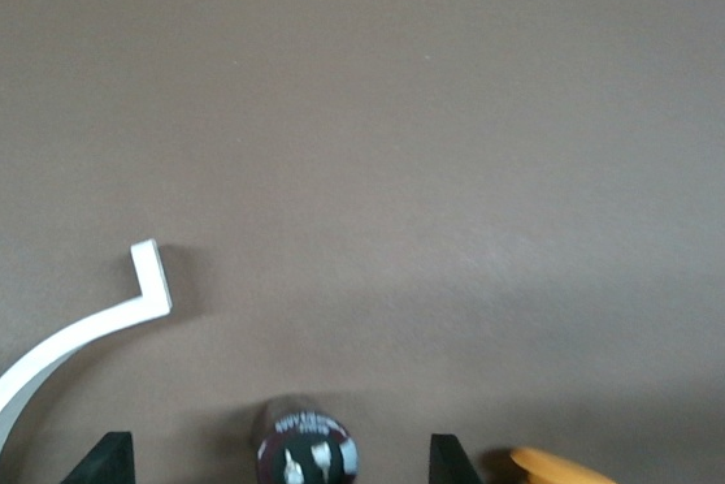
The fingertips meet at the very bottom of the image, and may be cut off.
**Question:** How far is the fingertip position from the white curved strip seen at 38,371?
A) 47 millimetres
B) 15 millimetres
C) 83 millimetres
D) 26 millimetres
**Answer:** C

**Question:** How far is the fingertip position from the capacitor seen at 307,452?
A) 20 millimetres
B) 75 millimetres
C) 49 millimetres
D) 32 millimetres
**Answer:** D

